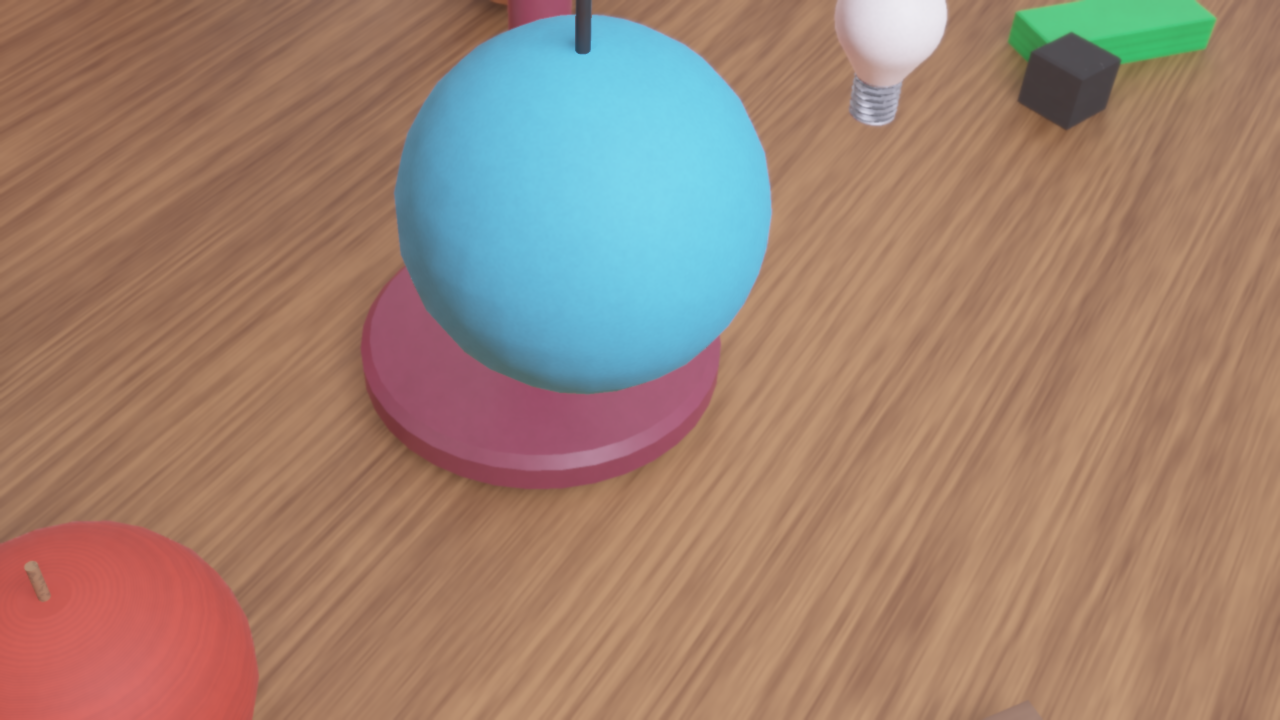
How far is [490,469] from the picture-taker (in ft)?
1.263

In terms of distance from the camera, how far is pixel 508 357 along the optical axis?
232 mm

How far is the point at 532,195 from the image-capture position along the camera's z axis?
21.5cm

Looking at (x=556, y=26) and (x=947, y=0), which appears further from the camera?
(x=947, y=0)

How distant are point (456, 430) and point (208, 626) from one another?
0.365ft

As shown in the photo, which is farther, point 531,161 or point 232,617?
point 232,617

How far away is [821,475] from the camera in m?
0.401

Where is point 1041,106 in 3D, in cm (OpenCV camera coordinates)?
(15.6, -9.8, 53.6)

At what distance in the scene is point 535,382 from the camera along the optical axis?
239mm

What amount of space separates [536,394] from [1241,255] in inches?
10.16

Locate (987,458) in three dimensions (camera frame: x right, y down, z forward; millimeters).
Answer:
(103, 29, 409)

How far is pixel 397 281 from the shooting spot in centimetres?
43.3

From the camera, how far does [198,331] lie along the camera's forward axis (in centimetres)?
43.3

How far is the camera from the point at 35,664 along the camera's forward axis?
27.0 centimetres

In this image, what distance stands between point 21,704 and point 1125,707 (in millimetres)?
257

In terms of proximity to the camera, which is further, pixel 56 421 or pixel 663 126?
pixel 56 421

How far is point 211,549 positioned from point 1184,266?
332 mm
